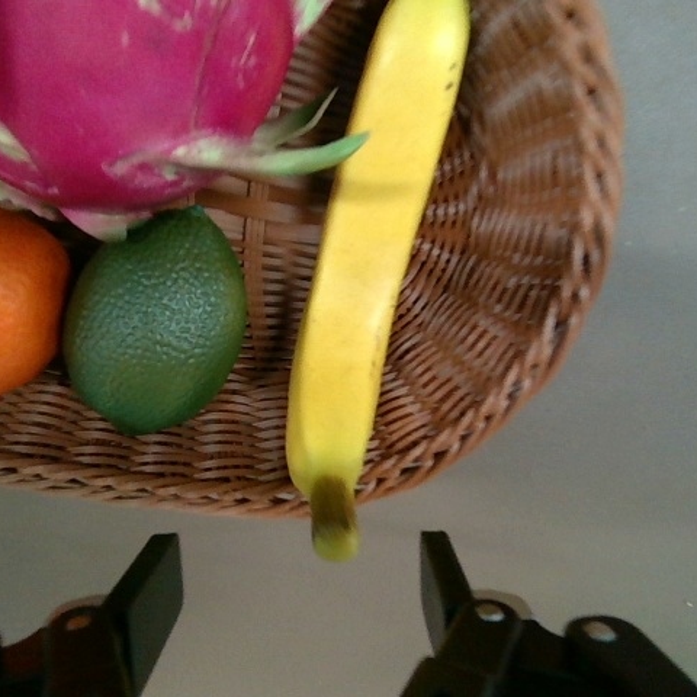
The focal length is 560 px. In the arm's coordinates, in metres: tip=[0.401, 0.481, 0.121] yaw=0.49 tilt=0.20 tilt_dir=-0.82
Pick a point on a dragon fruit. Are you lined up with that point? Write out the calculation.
Dragon fruit: pixel (116, 86)
Spot straight below the gripper: (300, 470)
Gap right in the picture ≈ -0.041 m
Gap up in the picture ≈ 0.127 m
Picture right, in the arm's axes = (cos(yaw), sin(yaw)) = (cos(0.49), sin(0.49)) = (0.882, 0.471)
Picture up, in the arm's axes = (-sin(yaw), cos(yaw)) = (-0.471, 0.882)
Move = gap right × picture right + gap up × picture up = -0.041 × (0.882, 0.471) + 0.127 × (-0.471, 0.882) = (-0.096, 0.093) m
New position = tip + move = (0.401, 0.481) + (-0.096, 0.093) = (0.305, 0.574) m
Distance to move = √((-0.096)² + 0.093²) = 0.134 m
Lined up (within 0.02 m)? 0.134 ≥ 0.02, so no
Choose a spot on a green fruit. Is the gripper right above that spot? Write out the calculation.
Green fruit: pixel (156, 318)
Spot straight below the gripper: (300, 470)
Gap right in the picture ≈ -0.049 m
Gap up in the picture ≈ 0.058 m
Picture right, in the arm's axes = (cos(yaw), sin(yaw)) = (cos(0.49), sin(0.49)) = (0.882, 0.471)
Picture up, in the arm's axes = (-sin(yaw), cos(yaw)) = (-0.471, 0.882)
Move = gap right × picture right + gap up × picture up = -0.049 × (0.882, 0.471) + 0.058 × (-0.471, 0.882) = (-0.071, 0.028) m
New position = tip + move = (0.401, 0.481) + (-0.071, 0.028) = (0.330, 0.509) m
Distance to move = √((-0.071)² + 0.028²) = 0.076 m
Lined up (within 0.02 m)? 0.076 ≥ 0.02, so no
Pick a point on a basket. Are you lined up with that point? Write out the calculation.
Basket: pixel (532, 278)
Spot straight below the gripper: (300, 470)
Gap right in the picture ≈ 0.089 m
Gap up in the picture ≈ 0.068 m
Picture right, in the arm's axes = (cos(yaw), sin(yaw)) = (cos(0.49), sin(0.49)) = (0.882, 0.471)
Picture up, in the arm's axes = (-sin(yaw), cos(yaw)) = (-0.471, 0.882)
Move = gap right × picture right + gap up × picture up = 0.089 × (0.882, 0.471) + 0.068 × (-0.471, 0.882) = (0.046, 0.102) m
New position = tip + move = (0.401, 0.481) + (0.046, 0.102) = (0.447, 0.583) m
Distance to move = √(0.046² + 0.102²) = 0.112 m
Lined up (within 0.02 m)? 0.112 ≥ 0.02, so no
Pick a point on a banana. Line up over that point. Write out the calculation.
Banana: pixel (379, 247)
Spot straight below the gripper: (300, 470)
Gap right in the picture ≈ 0.031 m
Gap up in the picture ≈ 0.081 m
Picture right, in the arm's axes = (cos(yaw), sin(yaw)) = (cos(0.49), sin(0.49)) = (0.882, 0.471)
Picture up, in the arm's axes = (-sin(yaw), cos(yaw)) = (-0.471, 0.882)
Move = gap right × picture right + gap up × picture up = 0.031 × (0.882, 0.471) + 0.081 × (-0.471, 0.882) = (-0.011, 0.086) m
New position = tip + move = (0.401, 0.481) + (-0.011, 0.086) = (0.390, 0.567) m
Distance to move = √((-0.011)² + 0.086²) = 0.087 m
Lined up before moving (within 0.02 m)? 0.087 ≥ 0.02, so no
